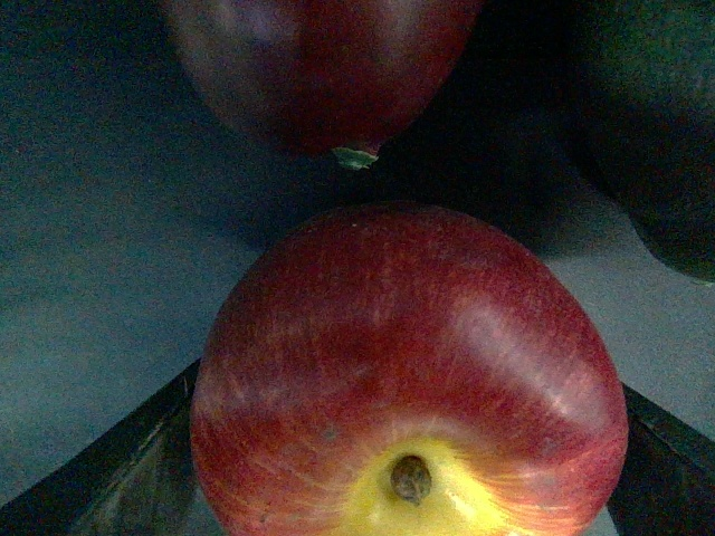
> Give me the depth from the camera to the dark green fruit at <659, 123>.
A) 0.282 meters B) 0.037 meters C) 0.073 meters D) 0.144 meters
C
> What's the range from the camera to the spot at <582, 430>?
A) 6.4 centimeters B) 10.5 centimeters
A
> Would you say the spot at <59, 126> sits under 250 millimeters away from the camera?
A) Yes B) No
A
